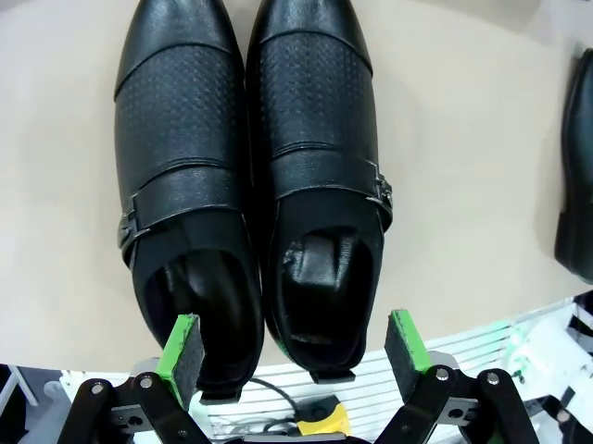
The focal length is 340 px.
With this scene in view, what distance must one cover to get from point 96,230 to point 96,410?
0.185 metres

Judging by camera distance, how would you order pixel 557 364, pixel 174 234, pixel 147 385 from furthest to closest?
pixel 557 364 > pixel 174 234 > pixel 147 385

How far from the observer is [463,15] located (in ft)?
0.730

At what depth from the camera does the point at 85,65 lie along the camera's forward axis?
18.5 centimetres

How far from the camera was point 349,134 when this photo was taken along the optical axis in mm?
169

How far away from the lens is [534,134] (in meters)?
0.273

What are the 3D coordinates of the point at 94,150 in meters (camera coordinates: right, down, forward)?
(-0.145, -0.055, 0.206)

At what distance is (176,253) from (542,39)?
386mm

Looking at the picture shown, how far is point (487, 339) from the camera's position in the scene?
0.552m

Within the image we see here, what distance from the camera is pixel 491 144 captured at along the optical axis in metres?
0.266

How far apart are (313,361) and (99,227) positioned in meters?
0.181

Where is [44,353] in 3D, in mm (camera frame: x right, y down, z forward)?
(-246, 124, 245)

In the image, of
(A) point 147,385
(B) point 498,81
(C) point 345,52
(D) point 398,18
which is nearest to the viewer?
(A) point 147,385

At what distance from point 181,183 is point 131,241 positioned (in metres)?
0.043

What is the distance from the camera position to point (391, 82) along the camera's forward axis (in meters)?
0.233

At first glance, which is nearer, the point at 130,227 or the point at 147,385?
the point at 147,385

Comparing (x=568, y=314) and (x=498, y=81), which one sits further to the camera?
(x=568, y=314)

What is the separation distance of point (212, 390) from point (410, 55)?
27.3 centimetres

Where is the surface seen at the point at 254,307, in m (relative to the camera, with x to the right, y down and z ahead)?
(-0.021, 0.041, 0.165)

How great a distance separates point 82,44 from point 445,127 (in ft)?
0.950

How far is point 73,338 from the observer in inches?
9.72

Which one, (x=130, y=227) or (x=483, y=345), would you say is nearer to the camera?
(x=130, y=227)

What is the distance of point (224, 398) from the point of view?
7.08 inches
